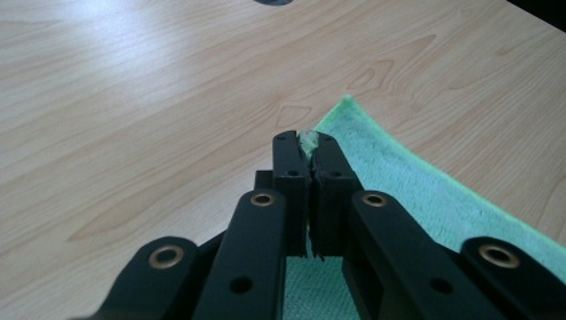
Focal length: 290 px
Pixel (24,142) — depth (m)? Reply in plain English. The distance between the lens and pixel (24,142) is 0.160 meters.
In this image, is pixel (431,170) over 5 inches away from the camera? Yes
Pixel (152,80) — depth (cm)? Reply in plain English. The distance from the camera to pixel (152,80) is 19.6 centimeters.
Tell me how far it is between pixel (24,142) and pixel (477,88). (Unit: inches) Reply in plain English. The estimated distance from pixel (477,88) to pixel (24,142) is 12.7 inches.
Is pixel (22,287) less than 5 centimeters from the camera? No
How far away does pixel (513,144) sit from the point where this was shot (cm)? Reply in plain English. In camera coordinates, pixel (513,144) has a depth of 21.4 centimeters.
